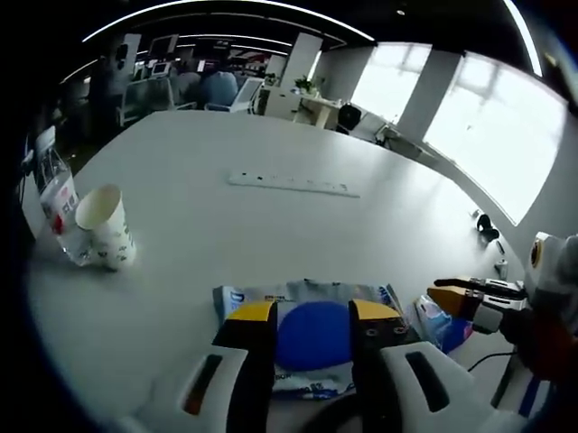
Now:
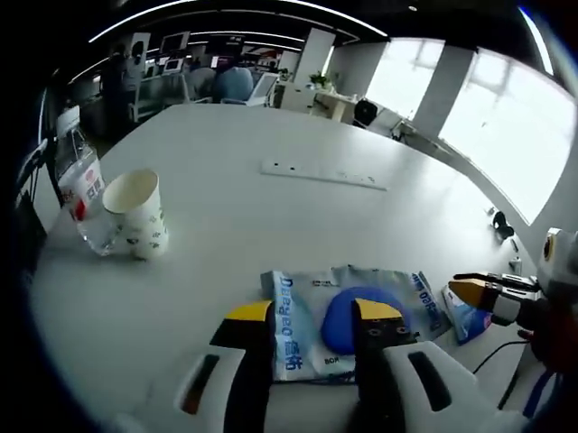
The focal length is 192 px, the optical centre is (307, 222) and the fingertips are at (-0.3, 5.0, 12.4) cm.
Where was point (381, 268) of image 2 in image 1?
[343, 282]
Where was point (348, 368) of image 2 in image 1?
[300, 385]
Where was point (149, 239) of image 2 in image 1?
[116, 252]
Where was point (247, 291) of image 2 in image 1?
[202, 304]
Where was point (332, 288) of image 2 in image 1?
[287, 303]
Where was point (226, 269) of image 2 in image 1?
[185, 282]
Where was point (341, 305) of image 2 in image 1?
[298, 319]
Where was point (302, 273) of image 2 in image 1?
[254, 288]
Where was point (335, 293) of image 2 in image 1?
[290, 308]
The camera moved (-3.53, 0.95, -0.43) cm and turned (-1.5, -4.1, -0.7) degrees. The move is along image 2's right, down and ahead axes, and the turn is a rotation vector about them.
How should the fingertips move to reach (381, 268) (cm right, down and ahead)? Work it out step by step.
Same point in image 1: (343, 282)
Lens distortion: too large to triangulate
Depth ≈ 24.6 cm
Right of the camera ≈ 10.3 cm
Down from the camera ≈ 6.4 cm
From the fingertips = (right, down, depth) - fingertips = (10.3, 6.4, 24.6) - (-0.3, 5.0, 12.4) = (10.6, 1.4, 12.2) cm
Between the fingers? no
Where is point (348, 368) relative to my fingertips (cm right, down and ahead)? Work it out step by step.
Same point in image 1: (300, 385)
Lens distortion: too large to triangulate
Depth ≈ 13.5 cm
Right of the camera ≈ 3.8 cm
Down from the camera ≈ 13.4 cm
From the fingertips = (right, down, depth) - fingertips = (3.8, 13.4, 13.5) - (-0.3, 5.0, 12.4) = (4.1, 8.4, 1.1) cm
Between the fingers? no
